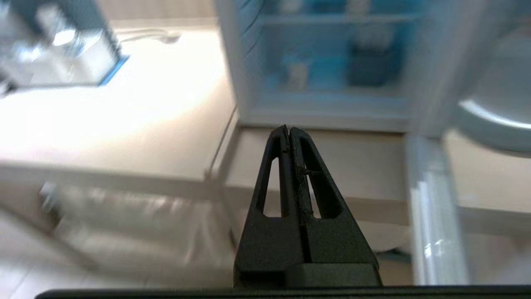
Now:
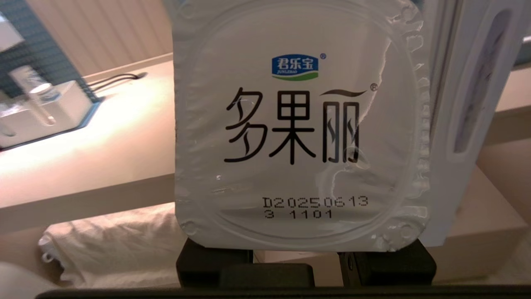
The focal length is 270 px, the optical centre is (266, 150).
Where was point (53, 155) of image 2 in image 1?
[66, 112]
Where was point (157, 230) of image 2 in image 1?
[155, 210]
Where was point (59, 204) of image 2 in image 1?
[61, 171]
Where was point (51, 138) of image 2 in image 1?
[69, 90]
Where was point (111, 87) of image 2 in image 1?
[139, 42]
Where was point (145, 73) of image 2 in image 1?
[178, 34]
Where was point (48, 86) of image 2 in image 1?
[73, 33]
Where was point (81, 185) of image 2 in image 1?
[87, 159]
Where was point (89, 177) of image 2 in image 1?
[97, 152]
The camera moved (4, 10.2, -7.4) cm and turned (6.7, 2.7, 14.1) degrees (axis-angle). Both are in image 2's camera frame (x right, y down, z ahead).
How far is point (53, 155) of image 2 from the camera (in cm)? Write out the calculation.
Same point in image 1: (66, 112)
Lens distortion: small
Without the rotation = (66, 112) rotated by (-6.7, -2.7, -14.1) degrees = (46, 196)
Disparity in y = 196 - 155 = 41 px
Pixels from centre = 196 - 150 = 46 px
Depth = (focal length * move down - pixels from centre * move ahead) / disparity = (270 * 10.2 - 46 * (-7.4)) / 41 = (2754 - (-340.4)) / 41 = 3094.4 / 41 = 75.5 cm
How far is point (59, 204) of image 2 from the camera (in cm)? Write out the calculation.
Same point in image 1: (61, 171)
Lens distortion: small
Without the rotation = (61, 171) rotated by (-6.7, -2.7, -14.1) degrees = (50, 259)
Disparity in y = 259 - 204 = 55 px
Pixels from centre = 259 - 150 = 109 px
Depth = (focal length * move down - pixels from centre * move ahead) / disparity = (270 * 10.2 - 109 * (-7.4)) / 55 = (2754 - (-806.6)) / 55 = 3560.6 / 55 = 64.7 cm
